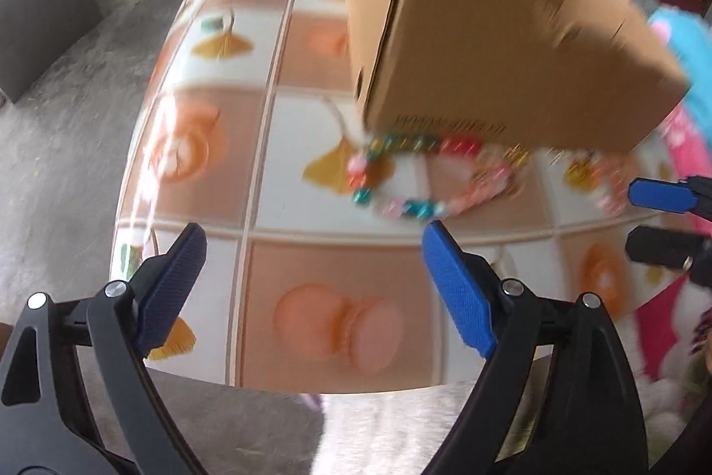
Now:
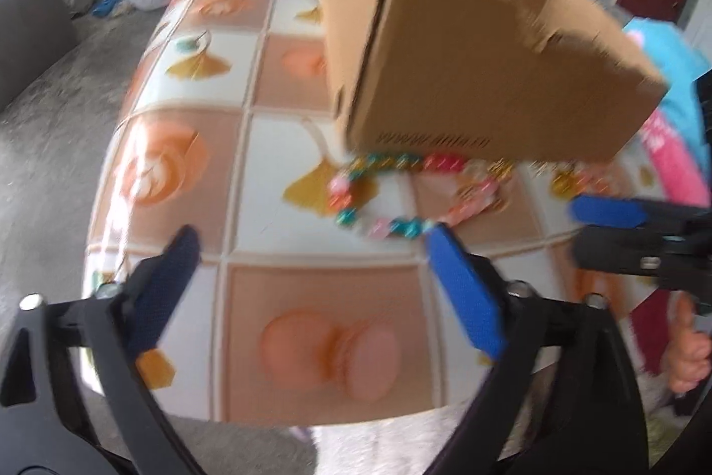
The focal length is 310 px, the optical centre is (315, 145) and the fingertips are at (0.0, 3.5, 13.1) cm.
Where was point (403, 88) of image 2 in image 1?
[422, 73]
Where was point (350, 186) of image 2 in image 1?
[366, 167]
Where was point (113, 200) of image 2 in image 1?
[142, 177]
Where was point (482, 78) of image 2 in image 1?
[501, 66]
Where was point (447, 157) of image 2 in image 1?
[463, 141]
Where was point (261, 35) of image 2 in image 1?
[285, 13]
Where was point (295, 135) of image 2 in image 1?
[316, 114]
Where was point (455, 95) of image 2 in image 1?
[473, 80]
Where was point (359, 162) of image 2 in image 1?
[376, 143]
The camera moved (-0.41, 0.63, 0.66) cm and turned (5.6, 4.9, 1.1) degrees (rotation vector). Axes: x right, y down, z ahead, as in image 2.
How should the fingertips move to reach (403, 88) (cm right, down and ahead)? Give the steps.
Match in image 1: (422, 73)
Lens distortion: too large to triangulate
Depth ≈ 14.0 cm
Right of the camera ≈ 4.2 cm
Down from the camera ≈ -2.7 cm
Offset = (right, down, depth) - fingertips = (4.2, -2.7, 14.0) - (0.0, 3.5, 13.1) = (4.2, -6.2, 0.9) cm
Between the fingers? no
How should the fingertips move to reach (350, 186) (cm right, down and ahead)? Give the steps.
Match in image 1: (366, 167)
Lens distortion: too large to triangulate
Depth ≈ 16.5 cm
Right of the camera = (x - centre x) * depth / focal length = (350 - 315) * 16.5 / 310 = 1.9 cm
Down from the camera = (y - centre y) * depth / focal length = (186 - 145) * 16.5 / 310 = 2.2 cm
Offset = (right, down, depth) - fingertips = (1.9, 2.2, 16.5) - (0.0, 3.5, 13.1) = (1.9, -1.3, 3.4) cm
Between the fingers? no
